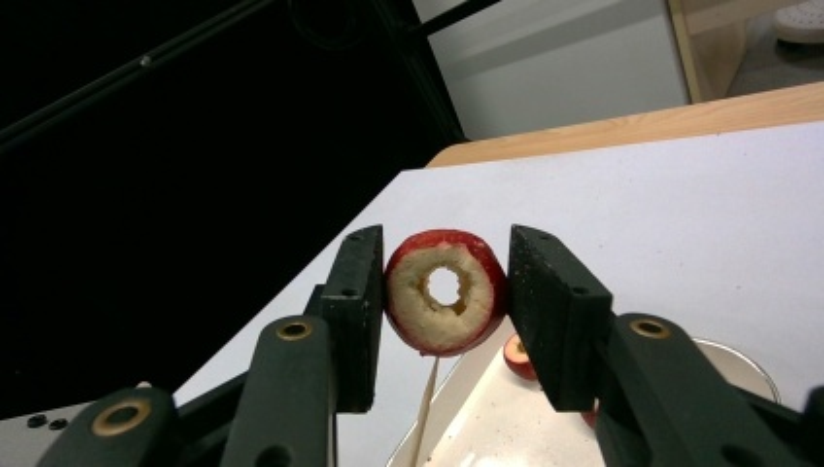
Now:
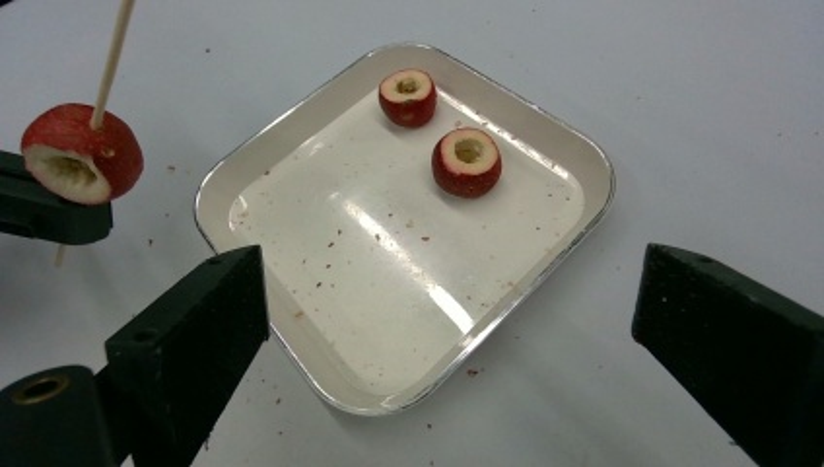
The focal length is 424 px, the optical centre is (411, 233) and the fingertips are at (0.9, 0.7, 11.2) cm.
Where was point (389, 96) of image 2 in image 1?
[514, 358]
